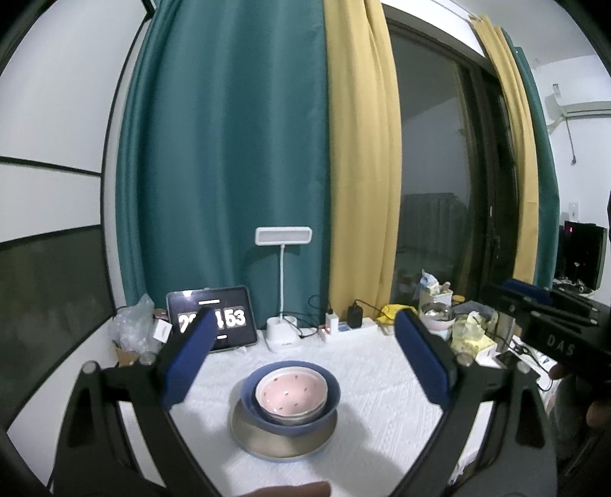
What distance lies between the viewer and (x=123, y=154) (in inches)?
17.80

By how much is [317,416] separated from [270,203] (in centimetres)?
53.7

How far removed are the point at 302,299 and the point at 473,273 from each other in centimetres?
115.5

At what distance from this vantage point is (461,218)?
4.179 ft

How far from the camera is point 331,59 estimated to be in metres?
0.581

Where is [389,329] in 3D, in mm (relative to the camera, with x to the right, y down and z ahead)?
(282, 269, 698)

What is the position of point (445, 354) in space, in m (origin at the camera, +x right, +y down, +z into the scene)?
(0.055, 0.042, 0.072)

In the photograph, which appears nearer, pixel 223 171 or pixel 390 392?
pixel 390 392

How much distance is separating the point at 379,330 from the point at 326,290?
227 mm

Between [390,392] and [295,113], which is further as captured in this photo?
[295,113]

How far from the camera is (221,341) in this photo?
0.584m

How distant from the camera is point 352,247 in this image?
0.692 m

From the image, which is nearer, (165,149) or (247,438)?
(247,438)

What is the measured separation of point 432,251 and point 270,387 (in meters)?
1.201

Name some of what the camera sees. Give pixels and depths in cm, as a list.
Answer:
- pink dotted bowl (292, 394): 37.7 cm
- white tablecloth (382, 405): 39.0 cm
- beige plate (267, 444): 29.5 cm
- blue bowl (332, 398): 31.9 cm

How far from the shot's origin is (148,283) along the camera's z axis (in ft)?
2.022

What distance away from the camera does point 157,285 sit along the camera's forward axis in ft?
2.037

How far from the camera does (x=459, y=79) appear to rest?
1.010m
